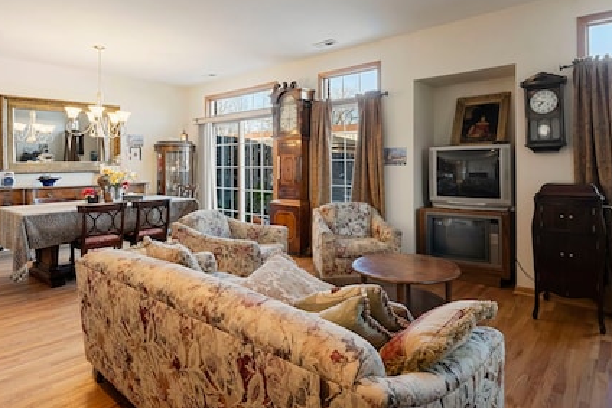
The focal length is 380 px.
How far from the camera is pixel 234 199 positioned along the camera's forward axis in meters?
6.85

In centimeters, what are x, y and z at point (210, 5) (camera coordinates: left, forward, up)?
(91, 349, 191)

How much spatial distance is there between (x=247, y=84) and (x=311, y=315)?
5563mm

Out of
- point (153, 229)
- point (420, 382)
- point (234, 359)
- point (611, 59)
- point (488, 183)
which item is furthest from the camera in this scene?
point (153, 229)

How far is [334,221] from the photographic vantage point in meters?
4.31

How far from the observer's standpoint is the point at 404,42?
4270 mm

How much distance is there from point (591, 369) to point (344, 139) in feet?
11.6

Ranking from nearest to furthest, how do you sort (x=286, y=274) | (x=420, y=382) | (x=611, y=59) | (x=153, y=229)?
1. (x=420, y=382)
2. (x=286, y=274)
3. (x=611, y=59)
4. (x=153, y=229)

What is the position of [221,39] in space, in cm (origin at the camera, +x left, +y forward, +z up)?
(101, 448, 201)

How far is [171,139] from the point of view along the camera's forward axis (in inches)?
283

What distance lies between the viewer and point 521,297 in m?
3.61

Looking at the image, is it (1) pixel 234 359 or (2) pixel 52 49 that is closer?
(1) pixel 234 359

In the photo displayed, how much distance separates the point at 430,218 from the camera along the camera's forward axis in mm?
4290

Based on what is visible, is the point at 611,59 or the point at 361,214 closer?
the point at 611,59

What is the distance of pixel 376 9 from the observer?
3.51 m

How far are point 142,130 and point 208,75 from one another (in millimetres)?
1583

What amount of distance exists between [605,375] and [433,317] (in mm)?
1842

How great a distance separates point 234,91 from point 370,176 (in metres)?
3.14

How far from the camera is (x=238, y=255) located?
3.02 meters

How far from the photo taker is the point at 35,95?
5632 mm

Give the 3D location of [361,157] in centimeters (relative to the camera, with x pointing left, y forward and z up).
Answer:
(-71, 469, 60)

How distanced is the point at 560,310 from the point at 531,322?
17.5 inches

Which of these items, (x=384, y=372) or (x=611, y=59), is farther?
(x=611, y=59)
